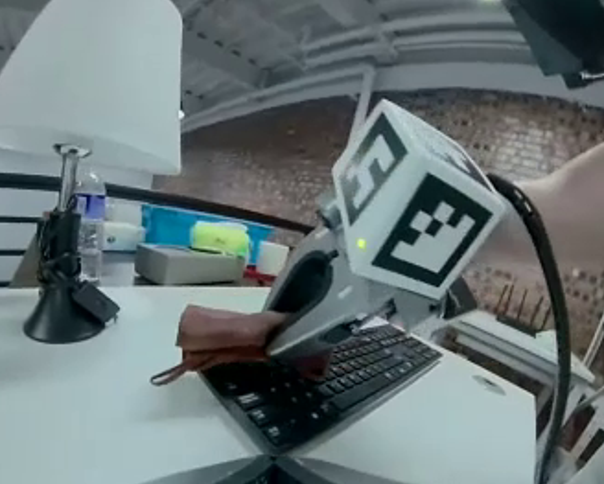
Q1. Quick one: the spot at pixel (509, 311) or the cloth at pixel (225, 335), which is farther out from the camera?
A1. The spot at pixel (509, 311)

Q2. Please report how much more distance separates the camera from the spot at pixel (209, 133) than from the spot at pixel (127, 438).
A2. 4445 millimeters

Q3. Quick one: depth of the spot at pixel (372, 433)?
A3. 209 millimeters

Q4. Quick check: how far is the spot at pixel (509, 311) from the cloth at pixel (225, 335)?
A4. 1994 millimeters

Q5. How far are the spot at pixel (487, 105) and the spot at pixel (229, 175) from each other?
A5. 3157 millimeters

